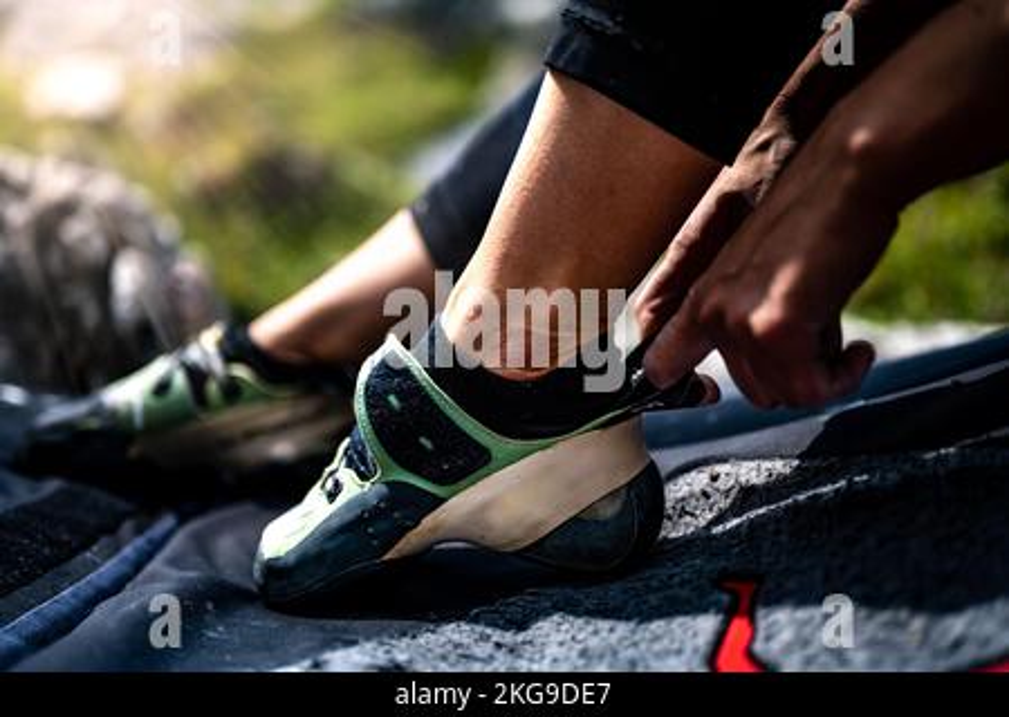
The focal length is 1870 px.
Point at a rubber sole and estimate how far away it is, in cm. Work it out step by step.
Position in the image: (514, 511)
Opposite edges: (263, 597), (653, 467)
Span in pixels = sqrt((653 - 263)^2 + (597 - 467)^2) = 411 px
True span: about 22.5 cm
Distance from the camera = focal length * true span / span in pixels = 1870 * 22.5 / 411 = 102.4 cm
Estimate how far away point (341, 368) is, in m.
1.353
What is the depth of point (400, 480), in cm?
101.8
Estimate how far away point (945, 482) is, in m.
0.960
